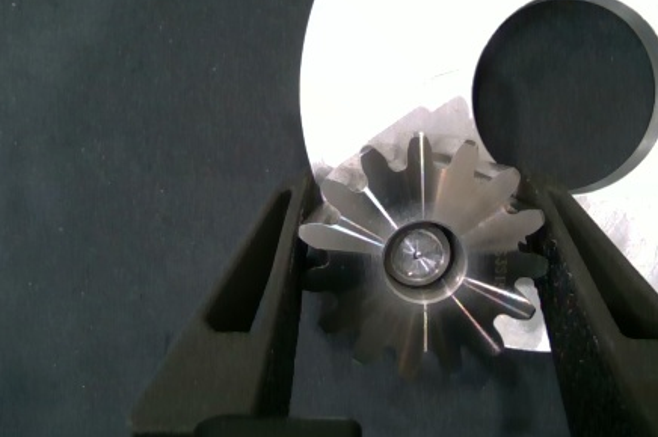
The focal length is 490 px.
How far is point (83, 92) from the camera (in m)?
0.13
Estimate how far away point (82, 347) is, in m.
0.14
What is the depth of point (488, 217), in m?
0.10
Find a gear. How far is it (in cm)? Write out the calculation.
Pixel: (420, 231)
Edge pixels: (411, 139), (434, 352)
Size in pixels = √((434 − 411)² + (352 − 139)²) = 214 px
Physical size ≈ 4.3 cm
Distance = focal length × physical size / size in pixels = 490 × 4.3 / 214 = 9.8 cm
